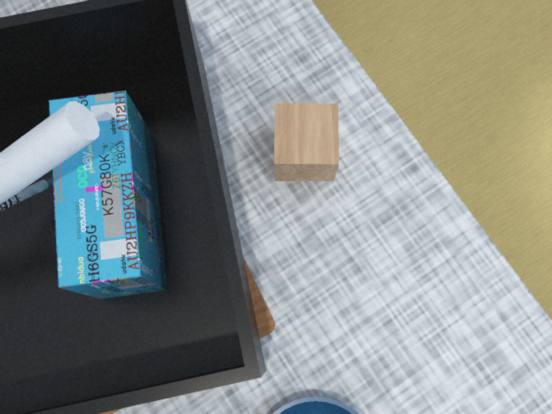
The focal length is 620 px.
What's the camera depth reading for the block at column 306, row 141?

46.0 centimeters

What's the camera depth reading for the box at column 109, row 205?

40.1 centimeters

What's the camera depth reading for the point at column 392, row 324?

47.7 centimeters

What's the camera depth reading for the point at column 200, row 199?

49.7 centimeters

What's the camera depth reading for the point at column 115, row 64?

48.1 centimeters

